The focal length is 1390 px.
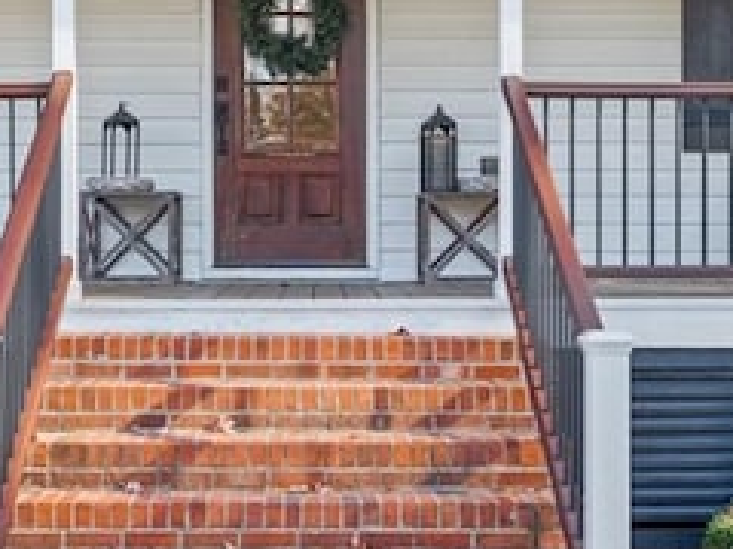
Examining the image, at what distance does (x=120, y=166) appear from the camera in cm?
786

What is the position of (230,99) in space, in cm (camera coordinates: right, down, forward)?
(-78, -101, 794)

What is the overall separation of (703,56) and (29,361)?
176 inches

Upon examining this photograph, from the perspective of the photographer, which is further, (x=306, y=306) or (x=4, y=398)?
(x=306, y=306)

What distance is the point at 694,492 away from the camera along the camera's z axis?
6078 mm

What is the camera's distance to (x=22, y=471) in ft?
16.8

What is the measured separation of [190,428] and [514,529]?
1296 millimetres

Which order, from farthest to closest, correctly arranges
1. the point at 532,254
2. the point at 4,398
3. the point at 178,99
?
the point at 178,99 > the point at 532,254 > the point at 4,398

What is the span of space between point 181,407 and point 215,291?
1.47 metres

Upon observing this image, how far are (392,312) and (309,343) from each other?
0.38 meters

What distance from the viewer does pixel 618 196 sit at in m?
8.02

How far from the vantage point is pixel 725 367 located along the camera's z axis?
6.07 m

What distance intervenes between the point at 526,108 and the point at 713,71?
8.44 ft

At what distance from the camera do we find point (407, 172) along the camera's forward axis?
7.97 metres

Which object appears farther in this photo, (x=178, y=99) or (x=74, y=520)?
(x=178, y=99)

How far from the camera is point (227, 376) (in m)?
5.71

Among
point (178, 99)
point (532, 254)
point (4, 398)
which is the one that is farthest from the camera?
point (178, 99)

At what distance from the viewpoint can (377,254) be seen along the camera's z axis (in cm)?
793

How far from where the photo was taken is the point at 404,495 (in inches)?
205

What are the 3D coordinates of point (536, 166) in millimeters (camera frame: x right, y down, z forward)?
(647, -419, 5369)

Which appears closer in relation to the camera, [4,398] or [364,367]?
[4,398]

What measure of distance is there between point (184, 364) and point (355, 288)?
65.3 inches

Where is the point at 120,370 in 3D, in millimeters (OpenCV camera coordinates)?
(-999, 387, 5668)
